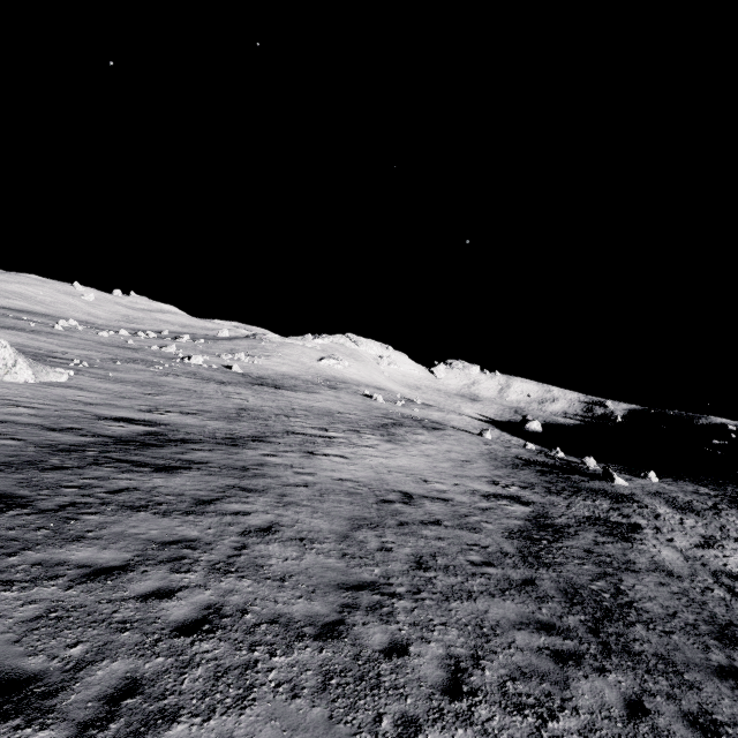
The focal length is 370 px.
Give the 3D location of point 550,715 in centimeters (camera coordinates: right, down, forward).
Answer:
(274, 523, 557)

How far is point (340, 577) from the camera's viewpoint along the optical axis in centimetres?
823

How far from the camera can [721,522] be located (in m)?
22.6

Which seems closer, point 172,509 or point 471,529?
point 172,509

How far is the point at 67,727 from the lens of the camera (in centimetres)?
384

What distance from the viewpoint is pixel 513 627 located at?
7770 millimetres

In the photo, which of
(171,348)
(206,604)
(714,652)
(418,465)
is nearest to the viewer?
(206,604)

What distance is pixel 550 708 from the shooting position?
571cm

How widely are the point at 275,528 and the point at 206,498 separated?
95.5 inches

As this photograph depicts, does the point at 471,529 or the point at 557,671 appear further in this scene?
the point at 471,529

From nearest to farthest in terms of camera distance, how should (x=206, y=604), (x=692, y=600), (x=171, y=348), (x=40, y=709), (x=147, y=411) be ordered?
(x=40, y=709), (x=206, y=604), (x=692, y=600), (x=147, y=411), (x=171, y=348)

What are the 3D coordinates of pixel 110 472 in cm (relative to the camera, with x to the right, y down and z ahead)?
(-776, 309, 1105)

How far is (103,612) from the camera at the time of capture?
554 cm

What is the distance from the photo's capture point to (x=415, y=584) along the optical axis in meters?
8.71

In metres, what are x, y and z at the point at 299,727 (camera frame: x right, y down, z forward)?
(-0.84, 4.31, 4.44)

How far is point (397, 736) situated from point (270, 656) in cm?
202

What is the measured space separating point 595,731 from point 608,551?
11.5m

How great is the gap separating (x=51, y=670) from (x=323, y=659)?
3.44 meters

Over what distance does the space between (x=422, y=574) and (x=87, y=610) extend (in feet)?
22.6

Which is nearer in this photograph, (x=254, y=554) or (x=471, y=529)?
(x=254, y=554)

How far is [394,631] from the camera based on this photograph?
6734 mm

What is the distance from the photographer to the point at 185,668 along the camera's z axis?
16.1ft

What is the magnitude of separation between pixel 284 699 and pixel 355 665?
50.4 inches
